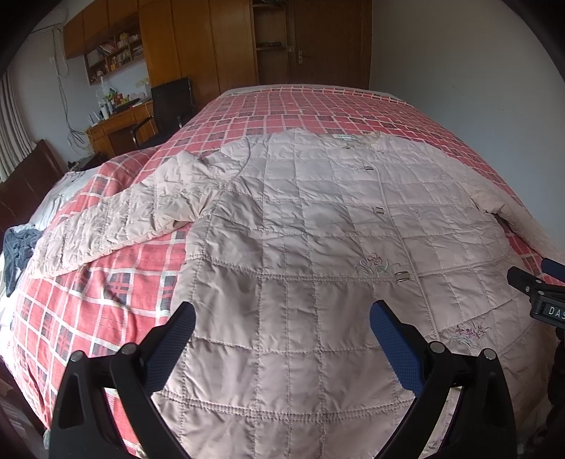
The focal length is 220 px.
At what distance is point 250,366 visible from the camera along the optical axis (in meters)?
0.138

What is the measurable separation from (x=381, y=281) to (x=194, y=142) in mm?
495

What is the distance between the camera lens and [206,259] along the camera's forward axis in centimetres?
18.1

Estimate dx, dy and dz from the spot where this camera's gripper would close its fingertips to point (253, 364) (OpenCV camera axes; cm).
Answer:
(-2.1, 5.4, 0.9)

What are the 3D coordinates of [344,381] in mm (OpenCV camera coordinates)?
(45, 100, 128)

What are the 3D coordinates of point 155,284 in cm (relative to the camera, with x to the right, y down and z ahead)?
(-13.9, 4.6, 20.5)

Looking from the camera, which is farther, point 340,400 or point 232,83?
point 232,83

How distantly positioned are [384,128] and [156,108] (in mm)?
2158

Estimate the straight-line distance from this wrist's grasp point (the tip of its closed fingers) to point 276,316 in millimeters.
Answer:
39

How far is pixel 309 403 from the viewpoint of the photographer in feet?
0.397

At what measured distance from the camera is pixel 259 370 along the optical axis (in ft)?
0.449

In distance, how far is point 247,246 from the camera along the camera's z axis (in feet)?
0.663

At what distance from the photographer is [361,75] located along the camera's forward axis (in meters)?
1.973

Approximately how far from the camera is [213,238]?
0.652 ft

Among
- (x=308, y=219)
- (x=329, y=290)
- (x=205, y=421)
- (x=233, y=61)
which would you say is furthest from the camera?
(x=233, y=61)

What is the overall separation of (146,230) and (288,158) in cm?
24.0

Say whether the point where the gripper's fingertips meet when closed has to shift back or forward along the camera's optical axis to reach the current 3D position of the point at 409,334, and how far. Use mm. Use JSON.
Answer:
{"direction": "back", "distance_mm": 58}

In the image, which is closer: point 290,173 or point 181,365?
point 181,365

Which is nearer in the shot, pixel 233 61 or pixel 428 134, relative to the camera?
pixel 428 134

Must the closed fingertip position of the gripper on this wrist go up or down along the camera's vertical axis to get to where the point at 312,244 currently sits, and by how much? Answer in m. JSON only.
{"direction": "up", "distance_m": 0.033}

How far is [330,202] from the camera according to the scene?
25.8cm

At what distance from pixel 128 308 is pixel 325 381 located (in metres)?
0.207

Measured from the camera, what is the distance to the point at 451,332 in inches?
5.54

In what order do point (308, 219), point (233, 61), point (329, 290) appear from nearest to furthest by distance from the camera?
1. point (329, 290)
2. point (308, 219)
3. point (233, 61)

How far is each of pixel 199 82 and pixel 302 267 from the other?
226.5 centimetres

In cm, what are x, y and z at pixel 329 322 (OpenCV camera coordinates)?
(3.6, 6.2, 15.8)

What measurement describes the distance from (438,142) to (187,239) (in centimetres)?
66.7
